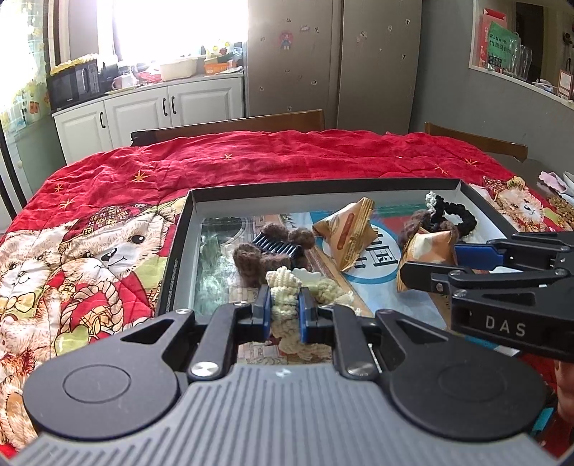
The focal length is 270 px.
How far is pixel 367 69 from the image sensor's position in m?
1.126

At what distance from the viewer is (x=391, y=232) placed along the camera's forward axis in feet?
0.805

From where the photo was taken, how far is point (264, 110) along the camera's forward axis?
119.7cm

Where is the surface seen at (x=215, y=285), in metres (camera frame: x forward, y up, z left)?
(0.194, -0.043, 0.052)

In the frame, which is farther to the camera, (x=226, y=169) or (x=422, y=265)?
(x=226, y=169)

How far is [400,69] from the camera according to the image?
113.8 centimetres

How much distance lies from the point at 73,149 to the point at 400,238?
2.030 m

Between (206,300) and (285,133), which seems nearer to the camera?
(206,300)

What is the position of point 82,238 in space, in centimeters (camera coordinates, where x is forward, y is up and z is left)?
(23.9, -1.2, 22.8)

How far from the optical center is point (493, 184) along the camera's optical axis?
0.351 metres

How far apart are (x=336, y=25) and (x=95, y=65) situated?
1.412m

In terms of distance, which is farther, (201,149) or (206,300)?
(201,149)

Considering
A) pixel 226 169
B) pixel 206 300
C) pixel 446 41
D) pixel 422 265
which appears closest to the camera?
pixel 422 265

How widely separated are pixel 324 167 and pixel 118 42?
2.112 metres

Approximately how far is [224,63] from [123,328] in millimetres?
1699

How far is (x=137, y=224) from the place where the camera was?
25.3 cm

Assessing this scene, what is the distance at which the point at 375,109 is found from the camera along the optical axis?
4.142ft

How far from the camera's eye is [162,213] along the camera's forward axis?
0.277 meters

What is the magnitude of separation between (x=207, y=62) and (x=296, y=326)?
178.1cm

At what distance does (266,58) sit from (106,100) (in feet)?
3.449

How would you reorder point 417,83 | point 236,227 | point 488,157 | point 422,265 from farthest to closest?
point 417,83
point 488,157
point 236,227
point 422,265

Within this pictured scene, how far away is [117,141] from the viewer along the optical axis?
143.0 cm

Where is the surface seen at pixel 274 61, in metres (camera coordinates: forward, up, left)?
(1.055, 0.765, 0.043)
